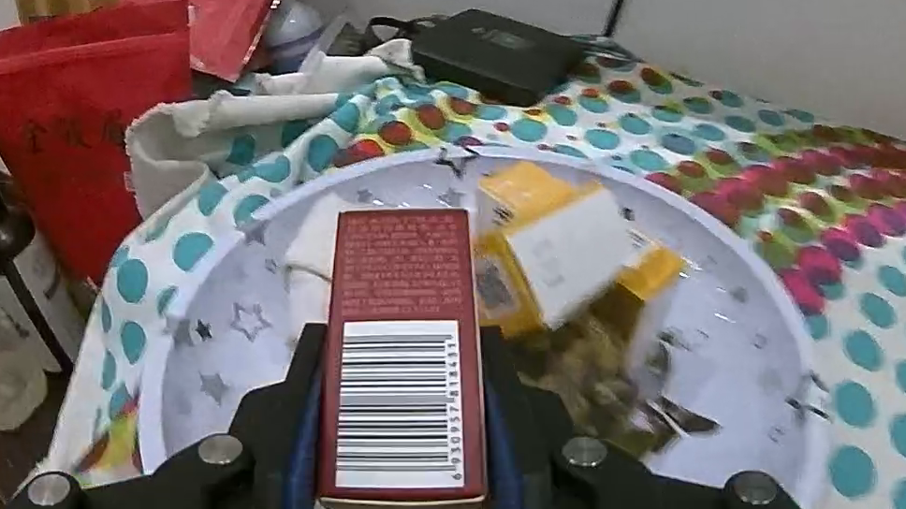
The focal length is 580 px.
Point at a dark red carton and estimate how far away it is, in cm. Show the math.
Location: (401, 356)
Opposite edges: (322, 365), (481, 365)
Span in the image = 481 - 322 = 159 px
Physical span ≈ 2.9 cm
Depth = focal length × physical span / span in the image = 580 × 2.9 / 159 = 10.6 cm
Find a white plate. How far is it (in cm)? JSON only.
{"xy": [767, 290], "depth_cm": 20.4}
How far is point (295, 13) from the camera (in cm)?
50.3
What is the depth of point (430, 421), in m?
0.091
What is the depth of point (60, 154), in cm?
33.1
